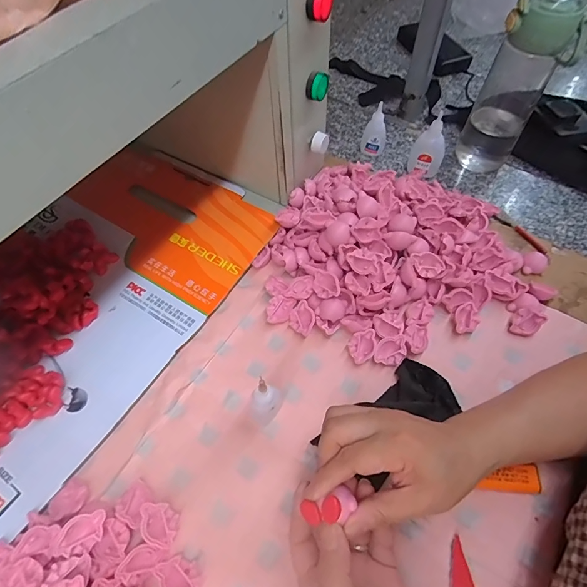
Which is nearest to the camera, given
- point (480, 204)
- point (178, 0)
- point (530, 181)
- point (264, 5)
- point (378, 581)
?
point (178, 0)

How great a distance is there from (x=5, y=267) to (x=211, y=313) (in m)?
0.250

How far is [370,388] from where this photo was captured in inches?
14.87

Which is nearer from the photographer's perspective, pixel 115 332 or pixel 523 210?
pixel 115 332

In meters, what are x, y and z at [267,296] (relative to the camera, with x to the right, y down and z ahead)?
(-0.030, 0.004, 0.429)

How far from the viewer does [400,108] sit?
596 millimetres

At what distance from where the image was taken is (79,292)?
0.421 metres

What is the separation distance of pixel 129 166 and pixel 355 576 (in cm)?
54.1

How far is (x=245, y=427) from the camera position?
1.174 feet

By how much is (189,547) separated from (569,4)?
0.595 m

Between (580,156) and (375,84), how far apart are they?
0.335 metres

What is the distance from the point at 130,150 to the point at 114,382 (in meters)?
0.353

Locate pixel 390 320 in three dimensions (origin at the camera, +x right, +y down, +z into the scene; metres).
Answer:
(0.104, 0.029, 0.404)

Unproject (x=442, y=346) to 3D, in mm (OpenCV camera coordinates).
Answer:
(157, 56, 398)

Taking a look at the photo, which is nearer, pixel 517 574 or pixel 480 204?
pixel 517 574

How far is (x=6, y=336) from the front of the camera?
0.383 meters

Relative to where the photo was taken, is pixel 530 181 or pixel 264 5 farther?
pixel 530 181

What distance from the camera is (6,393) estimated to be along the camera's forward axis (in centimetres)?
35.4

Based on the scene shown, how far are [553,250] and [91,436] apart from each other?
548 millimetres

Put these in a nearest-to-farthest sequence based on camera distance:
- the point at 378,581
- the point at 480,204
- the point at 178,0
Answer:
1. the point at 178,0
2. the point at 378,581
3. the point at 480,204

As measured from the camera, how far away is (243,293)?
438 millimetres

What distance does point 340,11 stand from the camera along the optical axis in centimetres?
78.5

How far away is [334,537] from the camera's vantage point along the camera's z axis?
0.246m
